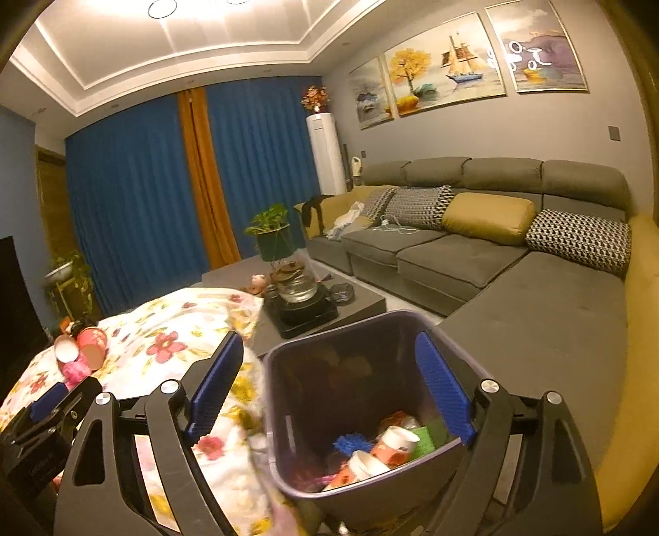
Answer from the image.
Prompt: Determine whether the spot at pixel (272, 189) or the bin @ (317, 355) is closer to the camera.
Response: The bin @ (317, 355)

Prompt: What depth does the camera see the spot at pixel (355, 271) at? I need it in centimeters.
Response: 198 cm

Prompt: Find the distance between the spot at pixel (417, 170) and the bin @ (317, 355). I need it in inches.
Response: 84 in

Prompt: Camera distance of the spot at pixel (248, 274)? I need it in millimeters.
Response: 1477 mm

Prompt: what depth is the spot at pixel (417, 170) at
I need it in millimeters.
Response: 2048 mm

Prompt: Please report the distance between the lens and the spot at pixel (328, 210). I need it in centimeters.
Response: 260 cm

